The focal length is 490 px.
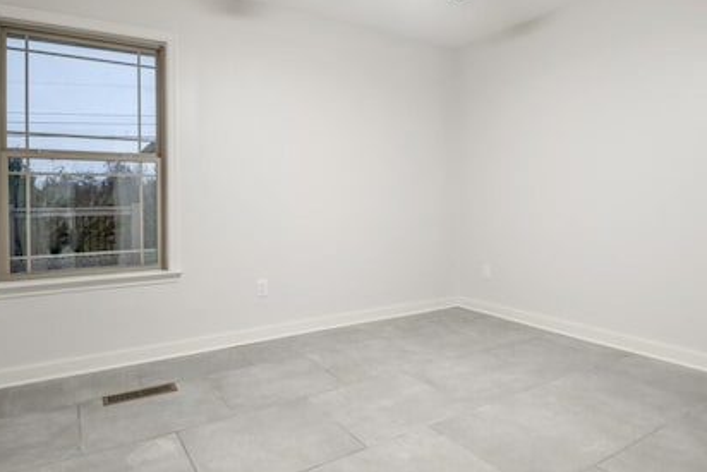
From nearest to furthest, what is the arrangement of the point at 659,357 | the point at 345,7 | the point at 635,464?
the point at 635,464 → the point at 659,357 → the point at 345,7

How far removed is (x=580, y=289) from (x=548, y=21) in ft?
7.01

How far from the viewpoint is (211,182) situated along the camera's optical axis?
3593 millimetres

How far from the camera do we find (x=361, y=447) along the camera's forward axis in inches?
86.7

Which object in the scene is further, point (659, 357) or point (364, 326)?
point (364, 326)

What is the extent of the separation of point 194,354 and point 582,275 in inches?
113

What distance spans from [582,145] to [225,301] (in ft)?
9.51

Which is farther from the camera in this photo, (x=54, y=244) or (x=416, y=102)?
(x=416, y=102)

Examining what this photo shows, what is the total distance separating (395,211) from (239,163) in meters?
1.49

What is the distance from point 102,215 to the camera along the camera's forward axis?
3.40 meters

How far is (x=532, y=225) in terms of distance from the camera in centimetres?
401

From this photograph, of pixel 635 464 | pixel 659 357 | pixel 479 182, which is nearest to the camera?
pixel 635 464

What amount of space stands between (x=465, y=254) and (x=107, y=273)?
302cm

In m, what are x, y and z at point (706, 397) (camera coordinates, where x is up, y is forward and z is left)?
(-0.85, 2.55, -1.88)

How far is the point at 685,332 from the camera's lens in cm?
302

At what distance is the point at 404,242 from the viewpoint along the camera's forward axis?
452cm

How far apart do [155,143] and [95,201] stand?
0.54 meters

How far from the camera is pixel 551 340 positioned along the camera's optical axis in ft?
11.9

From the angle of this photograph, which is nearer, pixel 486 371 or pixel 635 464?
pixel 635 464

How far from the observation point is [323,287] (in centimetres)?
410

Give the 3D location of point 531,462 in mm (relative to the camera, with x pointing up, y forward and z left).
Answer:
(-906, 2010, -724)

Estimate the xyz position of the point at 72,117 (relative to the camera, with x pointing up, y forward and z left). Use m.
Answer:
(0.77, 3.25, 1.79)

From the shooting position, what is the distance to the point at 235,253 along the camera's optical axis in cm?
371
